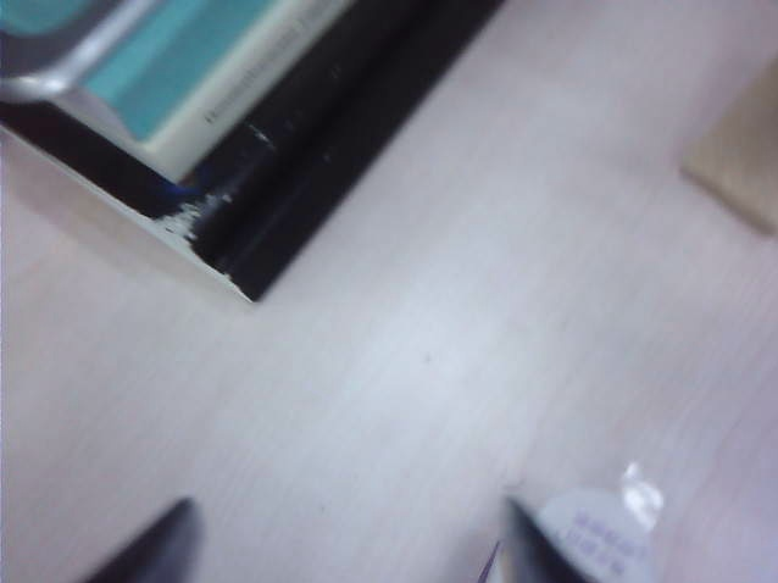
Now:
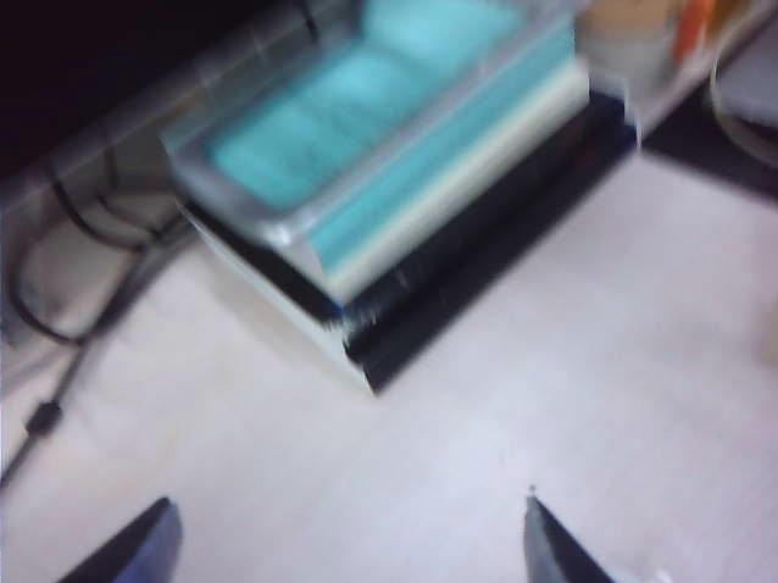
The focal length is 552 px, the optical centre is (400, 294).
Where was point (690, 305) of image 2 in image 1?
[648, 126]
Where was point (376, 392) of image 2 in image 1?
[255, 296]
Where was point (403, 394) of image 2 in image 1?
[290, 294]
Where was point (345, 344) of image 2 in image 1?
[189, 236]
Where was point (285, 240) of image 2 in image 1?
[53, 84]
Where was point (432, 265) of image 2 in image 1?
[302, 108]
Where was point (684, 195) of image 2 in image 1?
out of view
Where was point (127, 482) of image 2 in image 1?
out of view
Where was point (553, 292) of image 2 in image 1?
[473, 131]
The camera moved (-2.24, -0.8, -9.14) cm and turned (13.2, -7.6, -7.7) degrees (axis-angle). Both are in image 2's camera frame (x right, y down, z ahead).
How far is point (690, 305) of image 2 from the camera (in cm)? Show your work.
In image 1: (648, 126)
Lens distortion: small
Corrected for the turn = (648, 126) rotated by (-13.2, 7.6, 7.7) degrees = (744, 291)
Parallax in x = 744 - 690 = 54 px
Pixels from centre = 744 - 400 = 344 px
Depth = (focal length · move right - pixels from centre · move ahead) / parallax = (552 · (-2.24) - 344 · (-9.14)) / 54 = (-1236.48 - (-3144.16)) / 54 = 1907.68 / 54 = 35.3 cm
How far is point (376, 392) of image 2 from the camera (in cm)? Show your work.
In image 1: (255, 296)
Lens distortion: small
Corrected for the turn = (255, 296) rotated by (-13.2, 7.6, 7.7) degrees = (321, 409)
Parallax in x = 321 - 376 = -55 px
Pixels from centre = 321 - 400 = -79 px
Depth = (focal length · move right - pixels from centre · move ahead) / parallax = (552 · (-2.24) - (-79) · (-9.14)) / (-55) = (-1236.48 - 722.06) / (-55) = -1958.54 / (-55) = 35.6 cm
